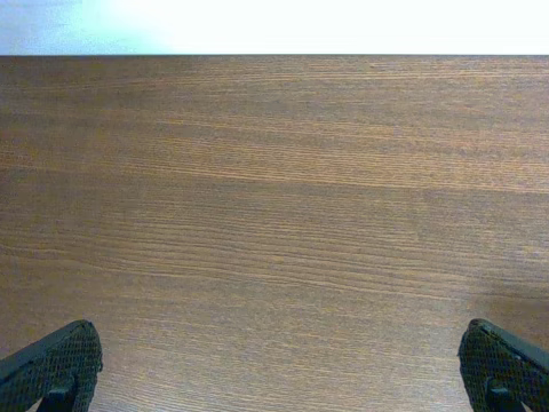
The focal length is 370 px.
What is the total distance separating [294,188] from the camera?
15.04 inches

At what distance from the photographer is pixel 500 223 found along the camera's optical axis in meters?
0.344

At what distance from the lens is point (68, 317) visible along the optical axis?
388 mm

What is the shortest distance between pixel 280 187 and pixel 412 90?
172 mm

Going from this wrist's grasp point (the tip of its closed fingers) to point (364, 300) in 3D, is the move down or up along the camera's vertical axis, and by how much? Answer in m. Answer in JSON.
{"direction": "down", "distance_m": 0.055}

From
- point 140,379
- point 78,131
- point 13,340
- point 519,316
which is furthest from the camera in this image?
point 78,131

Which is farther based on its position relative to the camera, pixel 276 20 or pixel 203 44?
pixel 203 44

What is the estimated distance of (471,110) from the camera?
37.2 centimetres

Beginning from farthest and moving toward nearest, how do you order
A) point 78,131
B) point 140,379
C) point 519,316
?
point 78,131
point 140,379
point 519,316

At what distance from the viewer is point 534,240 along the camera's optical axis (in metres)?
0.336

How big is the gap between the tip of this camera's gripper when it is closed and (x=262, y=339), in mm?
275

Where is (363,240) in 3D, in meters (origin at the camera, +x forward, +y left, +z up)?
(0.360, -0.087, -0.034)

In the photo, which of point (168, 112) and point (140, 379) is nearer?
point (140, 379)

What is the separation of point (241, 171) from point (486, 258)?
0.833 feet

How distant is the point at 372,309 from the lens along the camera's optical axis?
0.345m

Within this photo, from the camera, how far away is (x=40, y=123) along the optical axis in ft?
1.468

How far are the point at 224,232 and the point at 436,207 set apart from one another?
211 mm

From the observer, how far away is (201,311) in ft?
1.210

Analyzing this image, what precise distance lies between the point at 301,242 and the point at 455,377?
183mm

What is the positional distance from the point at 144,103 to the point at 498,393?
1.424 feet

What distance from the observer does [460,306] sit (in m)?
0.334

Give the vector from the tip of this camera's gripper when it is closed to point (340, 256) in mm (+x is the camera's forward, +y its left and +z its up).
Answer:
(265, -62, -15)

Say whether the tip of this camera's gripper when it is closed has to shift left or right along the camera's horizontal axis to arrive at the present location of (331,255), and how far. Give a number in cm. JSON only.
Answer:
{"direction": "right", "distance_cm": 5.3}

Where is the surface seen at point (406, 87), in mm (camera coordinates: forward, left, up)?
(388, -140, 125)

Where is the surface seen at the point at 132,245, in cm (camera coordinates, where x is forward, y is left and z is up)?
(39.5, 15.0, -4.2)

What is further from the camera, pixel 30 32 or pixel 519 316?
pixel 30 32

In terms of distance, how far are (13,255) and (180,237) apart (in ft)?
0.633
